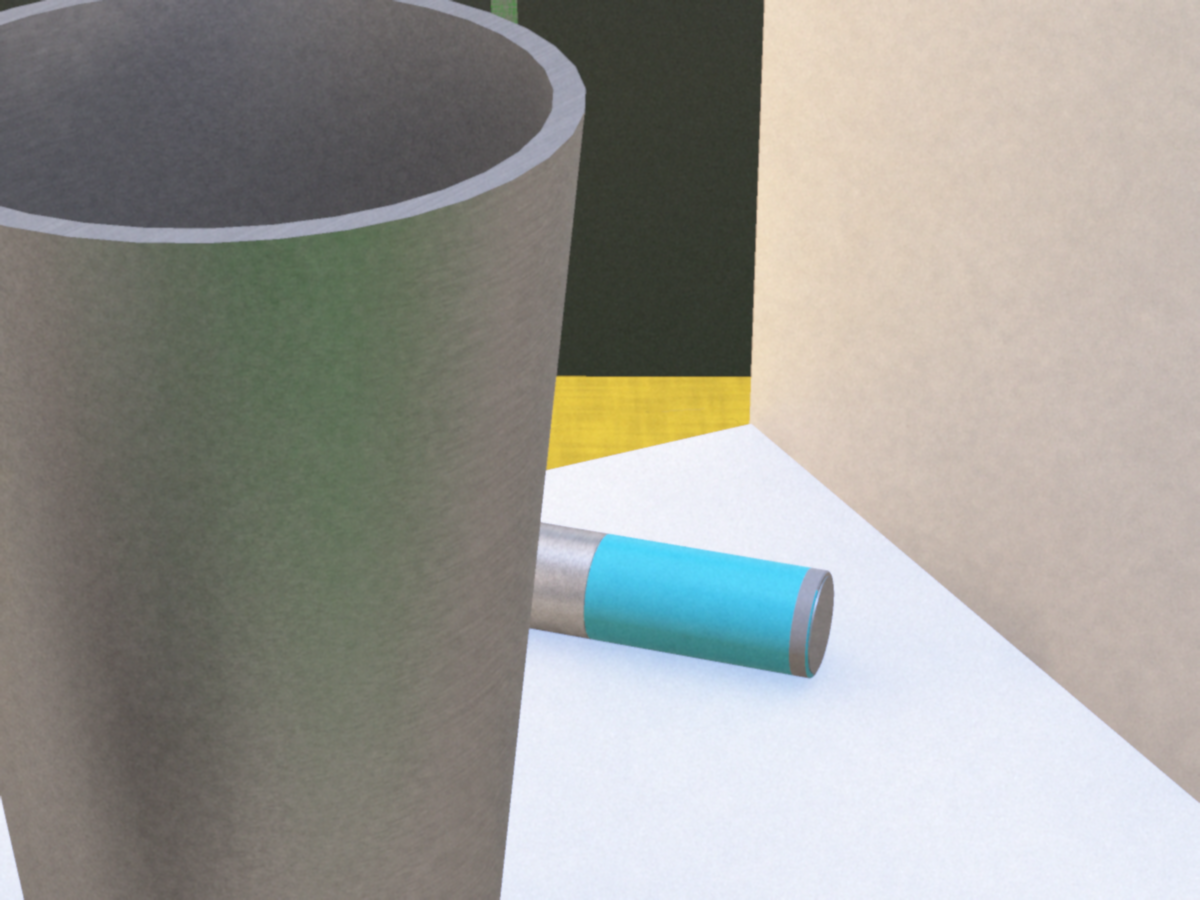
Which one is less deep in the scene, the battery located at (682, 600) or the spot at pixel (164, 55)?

The spot at pixel (164, 55).

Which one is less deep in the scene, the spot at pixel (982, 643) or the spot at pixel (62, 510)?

The spot at pixel (62, 510).

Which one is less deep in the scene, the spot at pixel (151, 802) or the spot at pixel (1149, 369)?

The spot at pixel (151, 802).

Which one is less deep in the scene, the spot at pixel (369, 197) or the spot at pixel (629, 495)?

The spot at pixel (369, 197).

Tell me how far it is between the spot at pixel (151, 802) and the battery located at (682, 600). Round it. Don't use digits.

Five inches.

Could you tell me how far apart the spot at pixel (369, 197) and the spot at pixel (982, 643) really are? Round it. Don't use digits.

Five inches.

